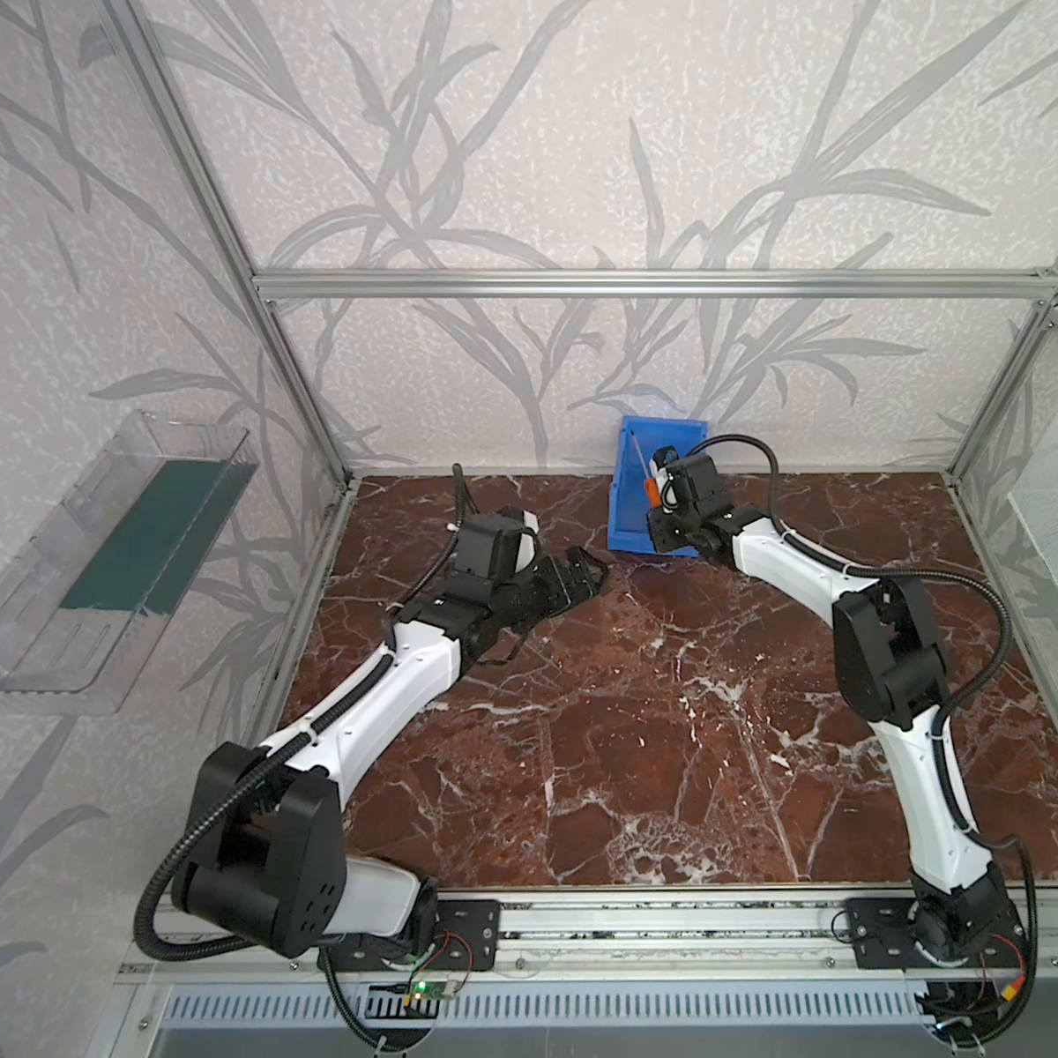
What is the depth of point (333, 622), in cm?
103.2
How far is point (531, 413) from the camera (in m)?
1.180
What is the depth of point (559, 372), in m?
1.116
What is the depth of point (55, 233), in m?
0.654
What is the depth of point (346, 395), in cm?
113.7
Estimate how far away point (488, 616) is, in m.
0.640
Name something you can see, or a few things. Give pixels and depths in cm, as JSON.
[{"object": "horizontal aluminium frame bar", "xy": [266, 284], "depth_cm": 95.5}]
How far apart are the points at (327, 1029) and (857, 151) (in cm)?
122.9
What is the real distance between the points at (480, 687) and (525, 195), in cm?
69.7
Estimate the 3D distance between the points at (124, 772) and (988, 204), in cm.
131.5
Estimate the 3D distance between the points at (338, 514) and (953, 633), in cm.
109.7
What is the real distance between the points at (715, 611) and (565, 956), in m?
0.513
